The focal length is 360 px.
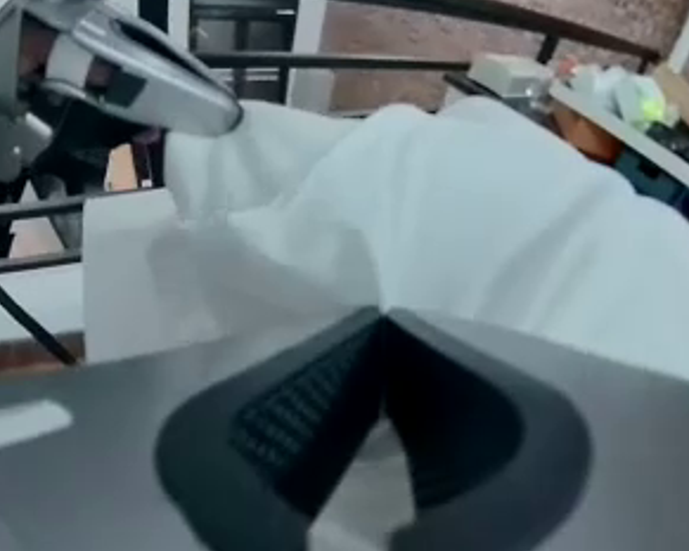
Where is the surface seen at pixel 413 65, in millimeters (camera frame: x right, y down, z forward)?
(195, -594, 882)

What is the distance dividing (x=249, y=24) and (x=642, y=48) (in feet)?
19.744

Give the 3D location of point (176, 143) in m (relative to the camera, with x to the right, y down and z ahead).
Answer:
(-0.096, -0.068, 0.183)

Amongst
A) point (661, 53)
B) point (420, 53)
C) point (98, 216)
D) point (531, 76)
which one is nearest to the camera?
point (98, 216)

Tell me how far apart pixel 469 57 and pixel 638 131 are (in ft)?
10.701

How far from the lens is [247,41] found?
17.639 feet

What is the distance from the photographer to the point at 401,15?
368.7 centimetres

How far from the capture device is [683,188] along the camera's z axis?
0.515 meters

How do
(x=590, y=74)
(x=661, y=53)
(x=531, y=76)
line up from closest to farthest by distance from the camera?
(x=590, y=74) < (x=531, y=76) < (x=661, y=53)

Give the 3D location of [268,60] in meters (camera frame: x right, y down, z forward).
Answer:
(-0.191, -0.486, 0.720)

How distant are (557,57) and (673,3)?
3.528 feet

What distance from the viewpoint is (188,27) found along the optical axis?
4.650 metres

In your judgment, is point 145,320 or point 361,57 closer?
point 145,320

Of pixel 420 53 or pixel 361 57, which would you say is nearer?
pixel 361 57

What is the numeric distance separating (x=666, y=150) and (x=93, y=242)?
0.864m

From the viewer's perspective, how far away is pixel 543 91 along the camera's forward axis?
80.4 centimetres

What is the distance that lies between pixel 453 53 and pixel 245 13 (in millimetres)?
4007

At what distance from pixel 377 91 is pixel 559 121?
4.507 m

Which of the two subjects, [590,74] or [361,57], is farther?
[361,57]

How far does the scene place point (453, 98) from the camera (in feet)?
2.903

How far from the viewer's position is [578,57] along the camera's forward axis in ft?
6.984

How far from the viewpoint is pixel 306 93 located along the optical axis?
6.112 meters

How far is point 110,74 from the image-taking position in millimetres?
134
